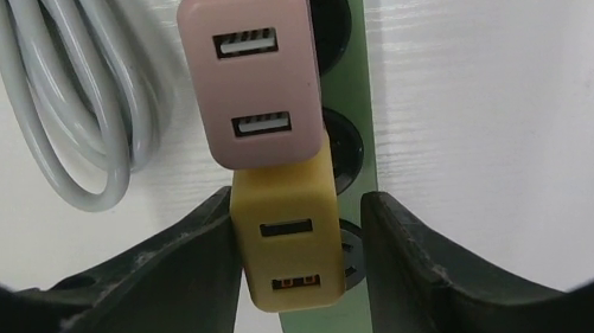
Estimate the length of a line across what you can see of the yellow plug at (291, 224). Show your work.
Actual span ≈ 2.5 cm
Edge pixels: (236, 232), (338, 218)
Apparent span = √((338 − 236)² + (232 − 218)²) = 103 px
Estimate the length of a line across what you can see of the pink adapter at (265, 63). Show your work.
Actual span ≈ 2.6 cm
Edge pixels: (191, 73), (316, 57)
Apparent span = √((316 − 191)² + (73 − 57)²) = 126 px
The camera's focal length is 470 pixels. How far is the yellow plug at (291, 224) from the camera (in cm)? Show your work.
Depth = focal length × actual span ÷ apparent span = 470 × 2.5 ÷ 103 = 11.4 cm
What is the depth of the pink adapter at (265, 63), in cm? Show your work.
Depth = focal length × actual span ÷ apparent span = 470 × 2.6 ÷ 126 = 9.7 cm
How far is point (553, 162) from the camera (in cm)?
19.5
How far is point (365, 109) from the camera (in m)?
0.152
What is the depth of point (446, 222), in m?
0.207
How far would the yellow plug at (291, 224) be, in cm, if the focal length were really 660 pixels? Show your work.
Depth = focal length × actual span ÷ apparent span = 660 × 2.5 ÷ 103 = 16.0 cm
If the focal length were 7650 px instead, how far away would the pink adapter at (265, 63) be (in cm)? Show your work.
Depth = focal length × actual span ÷ apparent span = 7650 × 2.6 ÷ 126 = 157.9 cm
